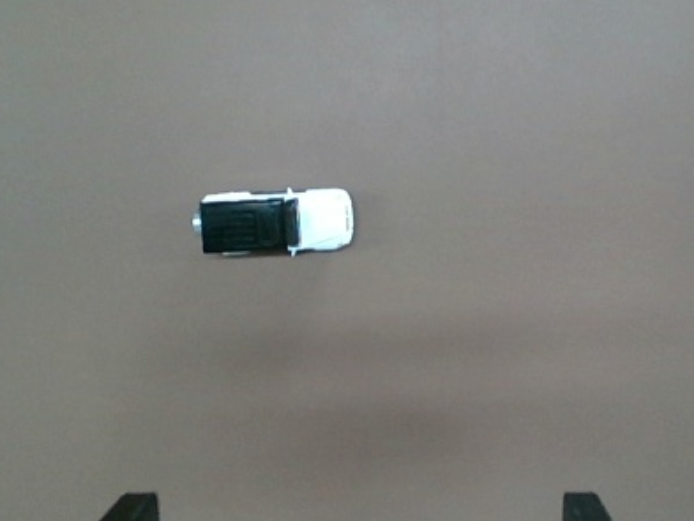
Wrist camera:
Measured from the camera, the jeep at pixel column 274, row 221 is 572mm away.
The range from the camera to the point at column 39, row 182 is 635mm.
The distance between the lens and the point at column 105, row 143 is 625mm.
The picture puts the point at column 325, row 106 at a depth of 601mm.
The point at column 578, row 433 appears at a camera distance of 615mm.
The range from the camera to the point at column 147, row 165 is 624mm.
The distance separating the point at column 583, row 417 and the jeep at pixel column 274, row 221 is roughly 329mm.
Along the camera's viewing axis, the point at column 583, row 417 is 613mm out.
